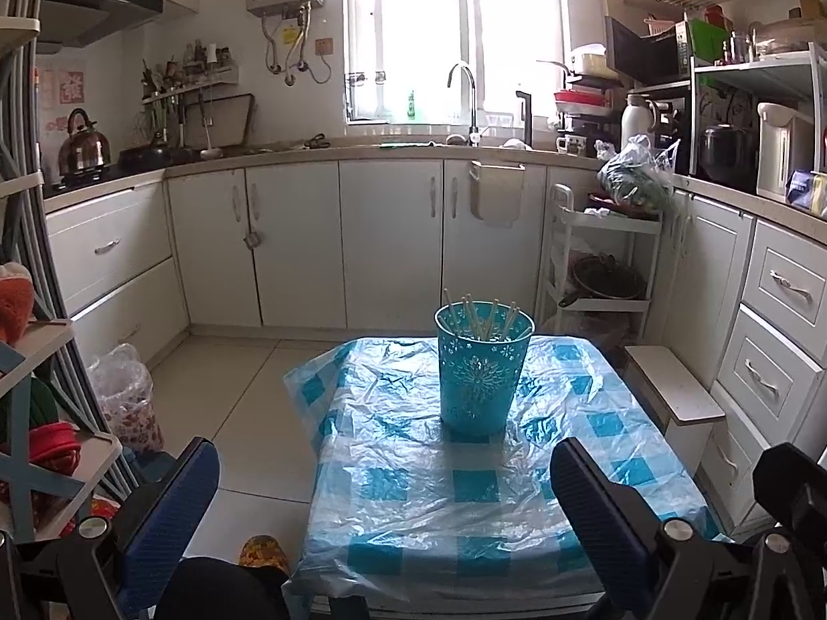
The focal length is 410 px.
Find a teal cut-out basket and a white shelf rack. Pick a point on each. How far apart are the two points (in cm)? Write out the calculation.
Teal cut-out basket: pixel (479, 372), depth: about 50.2 cm
White shelf rack: pixel (565, 218), depth: about 114.1 cm
Difference in the image plane: about 58.1 cm
Depth difference = 114.1 - 50.2 = 63.9 cm
Straight-line distance = sqrt(difference in the image plane^2 + depth difference^2) = sqrt(58.1^2 + 63.9^2) = 86.4 cm
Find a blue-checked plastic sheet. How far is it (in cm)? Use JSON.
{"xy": [419, 511], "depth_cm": 43.6}
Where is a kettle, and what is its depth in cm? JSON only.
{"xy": [85, 148], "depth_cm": 119.7}
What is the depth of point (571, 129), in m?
1.547
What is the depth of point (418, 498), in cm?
45.3
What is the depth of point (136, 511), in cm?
7.5
